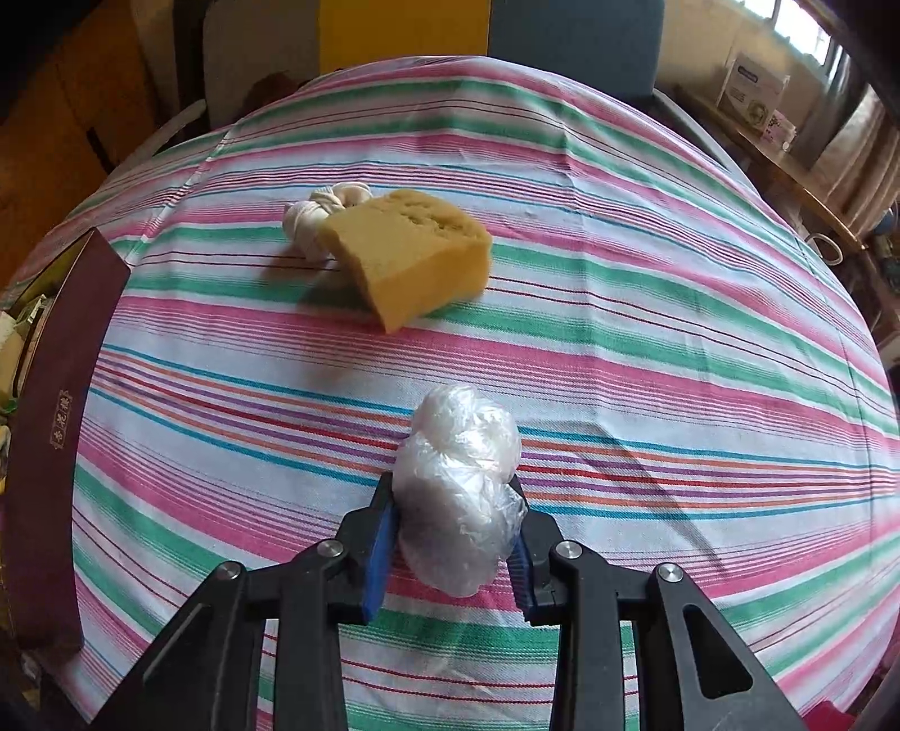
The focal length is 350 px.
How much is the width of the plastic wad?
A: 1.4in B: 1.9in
A
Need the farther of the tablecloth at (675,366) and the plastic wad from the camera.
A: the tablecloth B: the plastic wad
A
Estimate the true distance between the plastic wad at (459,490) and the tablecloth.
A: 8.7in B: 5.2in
B
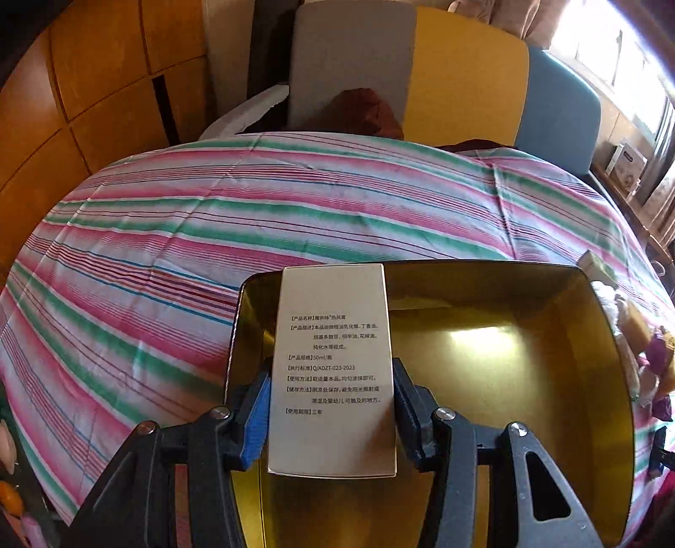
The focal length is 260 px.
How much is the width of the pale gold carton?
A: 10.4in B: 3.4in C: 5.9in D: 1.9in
D
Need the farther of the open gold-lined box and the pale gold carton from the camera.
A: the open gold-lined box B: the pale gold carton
A
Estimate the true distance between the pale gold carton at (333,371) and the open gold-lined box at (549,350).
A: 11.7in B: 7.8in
B
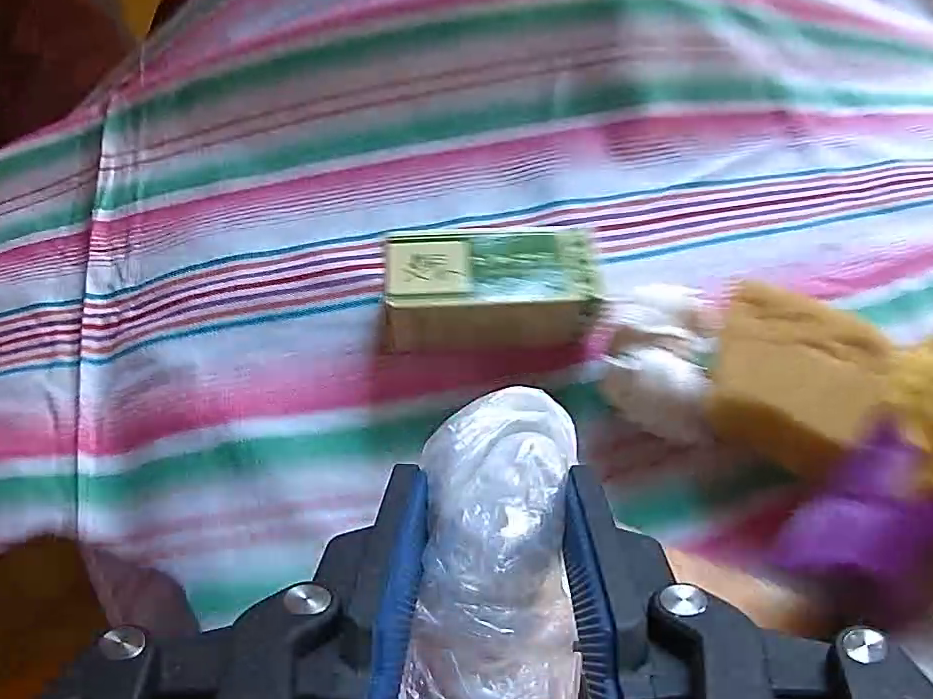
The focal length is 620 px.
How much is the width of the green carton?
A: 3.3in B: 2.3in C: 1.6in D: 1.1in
C
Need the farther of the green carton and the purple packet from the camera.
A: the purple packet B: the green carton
B
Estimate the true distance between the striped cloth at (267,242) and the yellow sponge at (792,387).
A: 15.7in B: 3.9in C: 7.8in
C
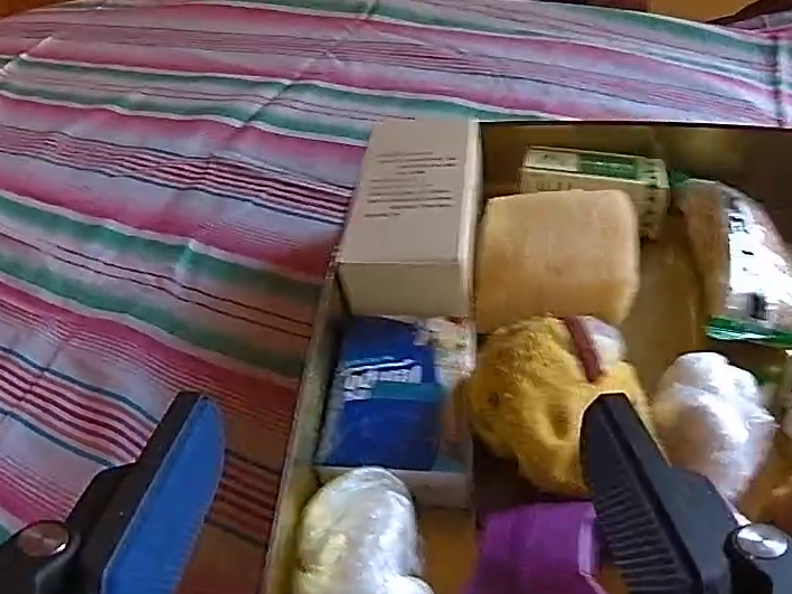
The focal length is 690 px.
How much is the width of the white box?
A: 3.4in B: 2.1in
B
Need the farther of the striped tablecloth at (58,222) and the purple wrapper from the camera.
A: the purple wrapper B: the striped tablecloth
B
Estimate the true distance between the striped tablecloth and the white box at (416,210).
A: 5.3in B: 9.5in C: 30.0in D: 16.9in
B
